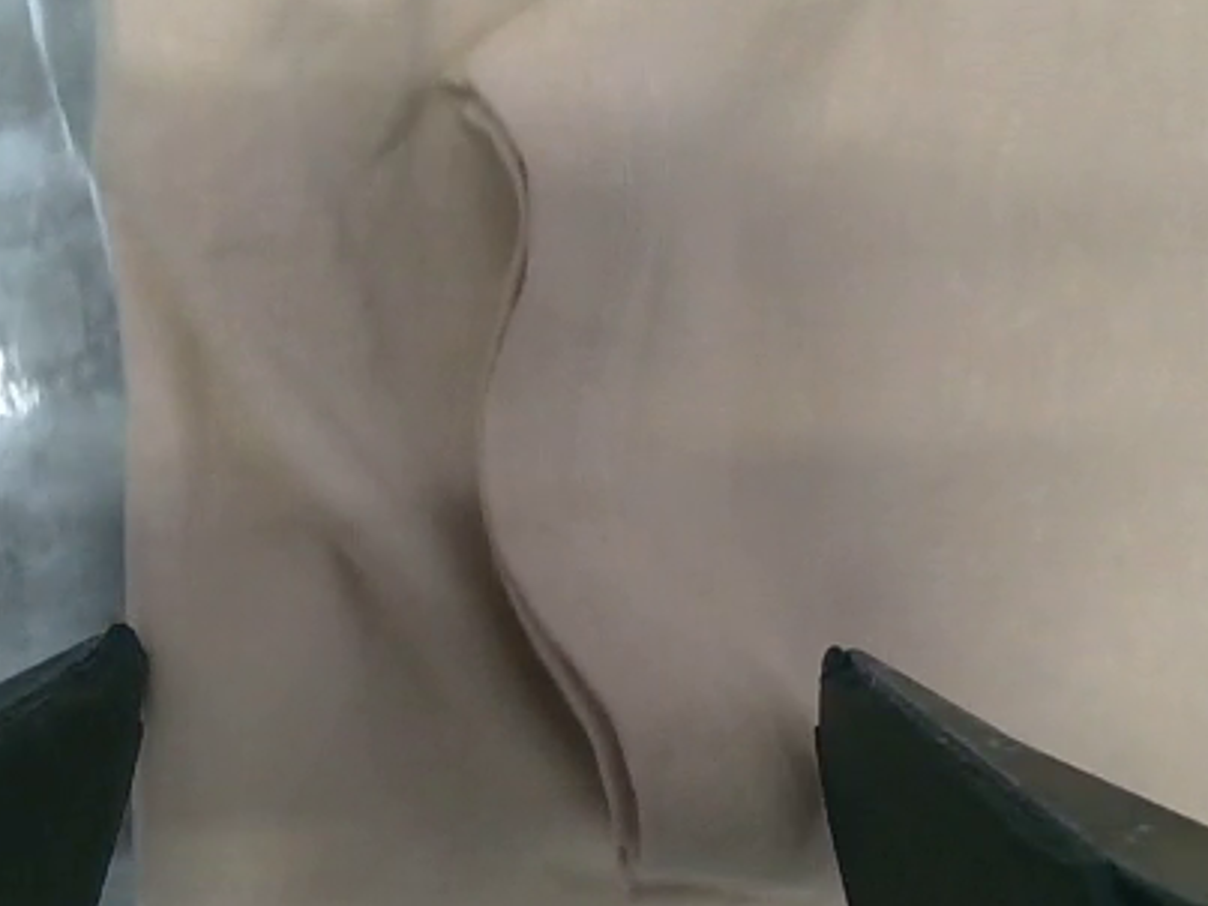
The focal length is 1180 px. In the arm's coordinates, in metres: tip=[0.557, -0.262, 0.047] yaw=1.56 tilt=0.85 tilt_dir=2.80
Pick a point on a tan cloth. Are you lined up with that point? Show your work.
Tan cloth: at (990, 325)
Spot straight below the gripper: (451, 652)
Gap right in the picture ≈ 0.080 m
Gap up in the picture ≈ 0.046 m
Picture right, in the arm's axes = (cos(yaw), sin(yaw)) = (cos(1.56), sin(1.56)) = (0.011, 1.000)
Picture up, in the arm's axes = (-sin(yaw), cos(yaw)) = (-1.000, 0.011)
Move = gap right * picture right + gap up * picture up = 0.080 * (0.011, 1.000) + 0.046 * (-1.000, 0.011) = (-0.045, 0.081) m
Goal = tip + move = (0.557, -0.262) + (-0.045, 0.081) = (0.512, -0.181) m
Length of the move = sqrt((-0.045)^2 + 0.081^2) = 0.093 m
Lined up (within 0.02 m)? 0.093 >= 0.02, so no
